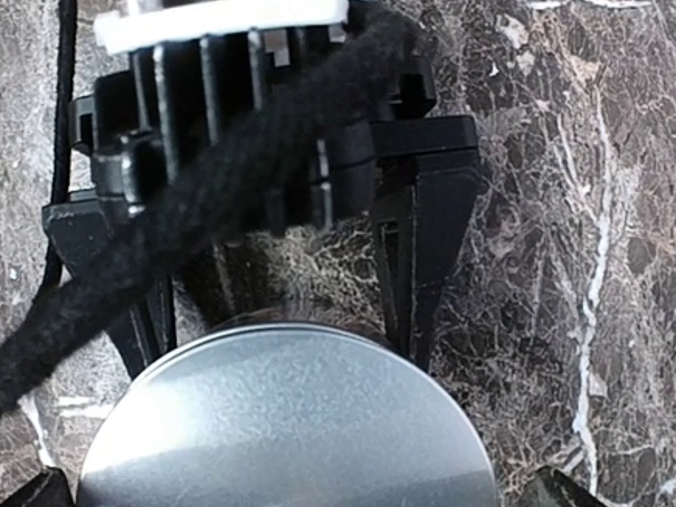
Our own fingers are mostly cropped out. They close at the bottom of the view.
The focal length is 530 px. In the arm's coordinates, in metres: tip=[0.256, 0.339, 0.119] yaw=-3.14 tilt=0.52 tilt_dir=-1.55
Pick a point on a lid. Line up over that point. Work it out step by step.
Lid: at (289, 476)
Where the gripper would land: (299, 506)
Offset right in the image ≈ -0.002 m
Offset up in the image ≈ 0.009 m
Image right, in the arm's axes = (cos(yaw), sin(yaw)) = (cos(-3.14), sin(-3.14)) = (-1.000, -0.002)
Image up, in the arm's axes = (-sin(yaw), cos(yaw)) = (0.002, -1.000)
Move = offset right · image right + offset up · image up = -0.002 · (-1.000, -0.002) + 0.009 · (0.002, -1.000) = (0.002, -0.009) m
New position = tip + move = (0.256, 0.339) + (0.002, -0.009) = (0.258, 0.330) m
Distance to move = √(0.002² + (-0.009)²) = 0.009 m
Lined up already (within 0.02 m)? 0.009 < 0.02, so yes
